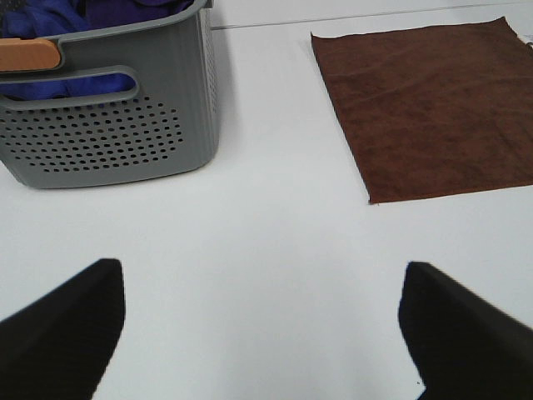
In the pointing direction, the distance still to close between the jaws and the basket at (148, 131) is 30.9 cm.
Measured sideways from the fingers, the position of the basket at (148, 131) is 11.4 cm to the left.
